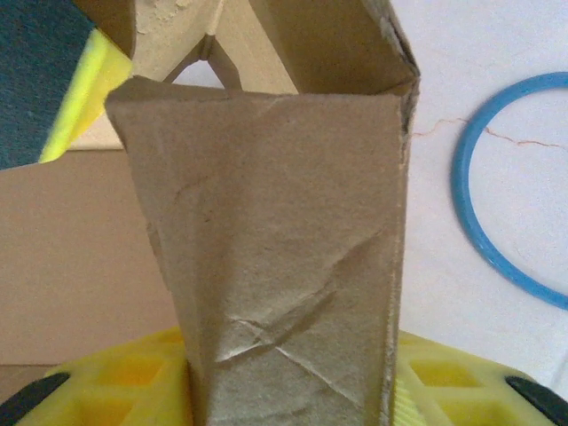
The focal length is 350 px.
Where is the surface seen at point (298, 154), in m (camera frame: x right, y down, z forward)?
(0.002, -0.009, 0.052)

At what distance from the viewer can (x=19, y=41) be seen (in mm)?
61

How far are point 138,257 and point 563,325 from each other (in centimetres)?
27.2

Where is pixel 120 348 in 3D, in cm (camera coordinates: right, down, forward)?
(-3.5, 2.9, 7.4)

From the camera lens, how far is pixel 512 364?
0.22 metres

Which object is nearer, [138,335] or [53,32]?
[53,32]

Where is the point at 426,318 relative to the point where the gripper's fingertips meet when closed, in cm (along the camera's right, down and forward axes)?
(9.0, 3.3, 12.7)

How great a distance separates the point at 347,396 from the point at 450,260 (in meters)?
0.18

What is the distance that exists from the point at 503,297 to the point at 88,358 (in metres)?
0.23

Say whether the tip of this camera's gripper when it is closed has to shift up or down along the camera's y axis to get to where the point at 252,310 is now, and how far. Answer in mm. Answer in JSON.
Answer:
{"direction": "up", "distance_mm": 18}

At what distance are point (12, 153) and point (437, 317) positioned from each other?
228 millimetres

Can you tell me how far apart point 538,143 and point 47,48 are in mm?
244

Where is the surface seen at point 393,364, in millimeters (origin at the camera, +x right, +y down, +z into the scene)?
(20, 27, 62)

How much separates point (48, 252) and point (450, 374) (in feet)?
0.79

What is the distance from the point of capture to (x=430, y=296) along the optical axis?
0.719ft

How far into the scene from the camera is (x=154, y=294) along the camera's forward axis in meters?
0.22

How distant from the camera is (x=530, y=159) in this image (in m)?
0.21

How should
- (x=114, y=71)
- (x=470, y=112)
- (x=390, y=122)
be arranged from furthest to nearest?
(x=470, y=112)
(x=114, y=71)
(x=390, y=122)

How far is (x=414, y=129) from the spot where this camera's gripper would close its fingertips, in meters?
0.16

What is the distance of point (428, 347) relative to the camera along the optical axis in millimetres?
75

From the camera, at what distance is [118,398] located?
0.06 m

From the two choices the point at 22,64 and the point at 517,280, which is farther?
the point at 517,280

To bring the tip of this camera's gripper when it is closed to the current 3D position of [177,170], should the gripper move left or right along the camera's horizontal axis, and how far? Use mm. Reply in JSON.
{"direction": "left", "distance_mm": 17}

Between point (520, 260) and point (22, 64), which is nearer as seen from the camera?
point (22, 64)

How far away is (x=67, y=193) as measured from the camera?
21.9 centimetres

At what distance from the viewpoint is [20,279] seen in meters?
0.23

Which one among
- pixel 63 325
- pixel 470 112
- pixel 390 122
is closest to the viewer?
pixel 390 122
